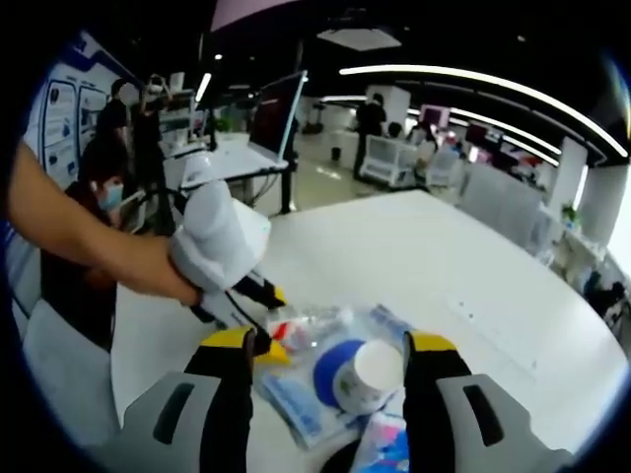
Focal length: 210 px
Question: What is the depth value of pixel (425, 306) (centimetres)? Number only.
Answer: 33.1

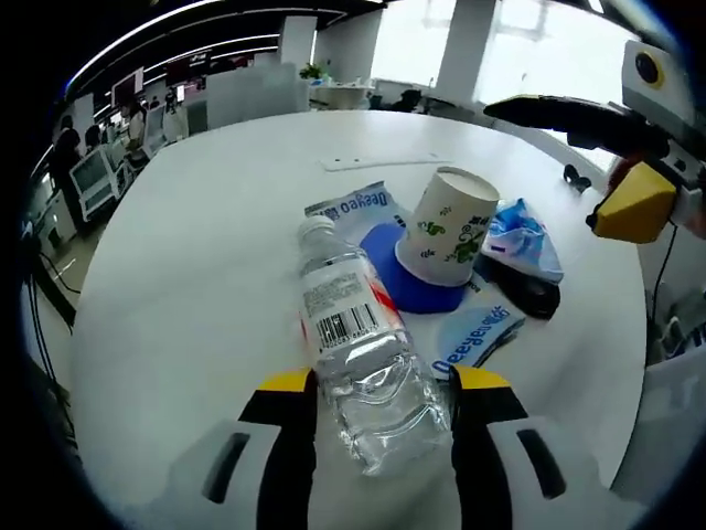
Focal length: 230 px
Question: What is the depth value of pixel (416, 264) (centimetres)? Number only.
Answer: 18.5

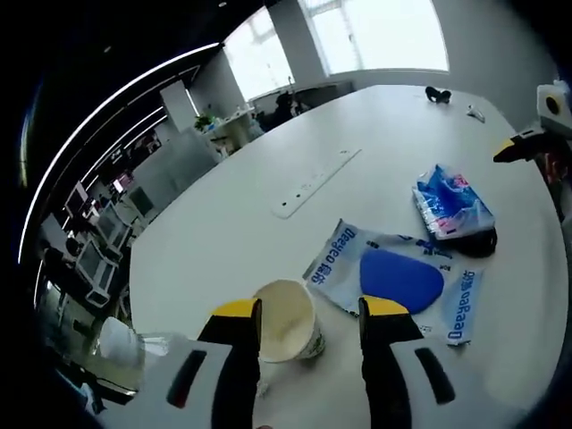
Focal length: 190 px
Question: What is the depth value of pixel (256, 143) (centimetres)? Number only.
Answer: 80.9

